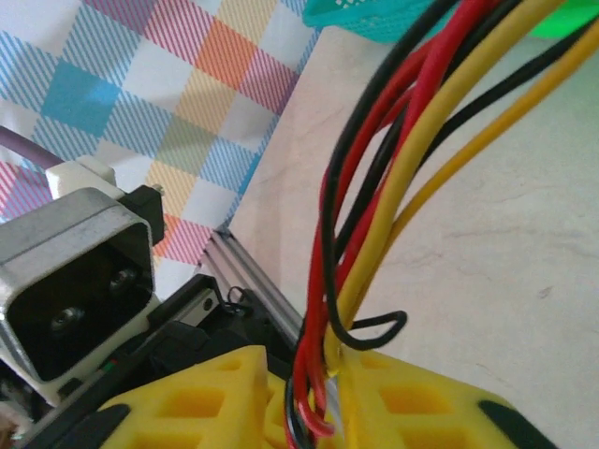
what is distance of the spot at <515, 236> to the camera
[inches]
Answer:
approximately 11.4 in
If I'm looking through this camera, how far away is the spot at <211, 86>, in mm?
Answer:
approximately 646 mm
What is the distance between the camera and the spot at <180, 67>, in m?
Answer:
approximately 0.612 m
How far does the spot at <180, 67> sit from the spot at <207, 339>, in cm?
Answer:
approximately 58.7 cm
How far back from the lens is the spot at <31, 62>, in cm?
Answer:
approximately 51.8 cm
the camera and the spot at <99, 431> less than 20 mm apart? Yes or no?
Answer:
no
